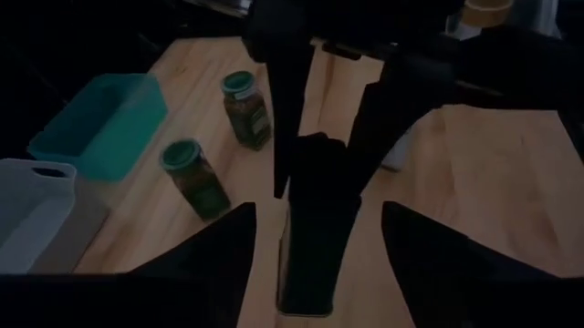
camera to the surface at (174, 261) distance pls
Round it.
Approximately 0.06 metres.
please estimate depth for the surface at (213, 227)
Round it.
Close to 0.08 metres.
What's the distance from my viewpoint to the surface at (536, 130)? Round it.
It's about 0.40 metres away.
Which of the surface at (57, 221) and the surface at (229, 26) is at the front, depth-wise?
Going with the surface at (57, 221).
Determine the distance from the surface at (229, 26) to the surface at (25, 217). Round it.
Straight line: 0.53 metres.
From where the camera sits, does the surface at (493, 268) lie nearer than the surface at (25, 217)?
Yes
